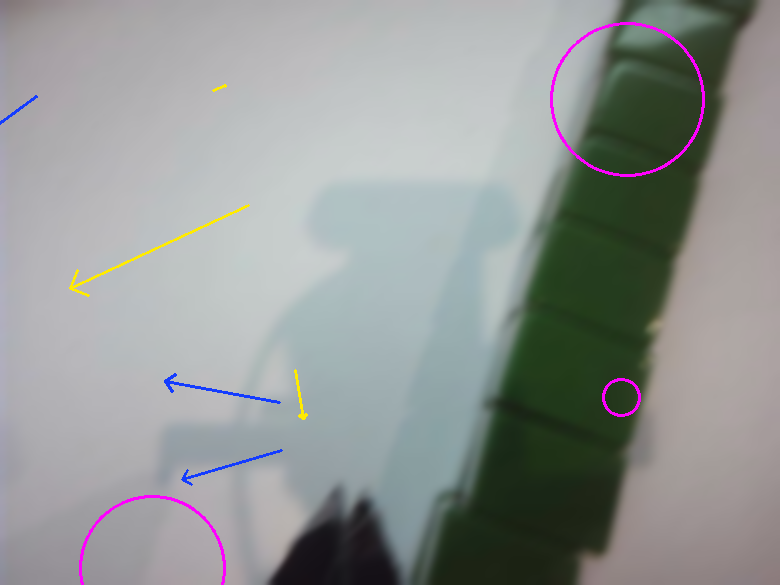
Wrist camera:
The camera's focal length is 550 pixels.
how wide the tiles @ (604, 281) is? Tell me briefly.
It measures about 0.042 meters.
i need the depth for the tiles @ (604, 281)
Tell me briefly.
I'd say 0.186 meters.
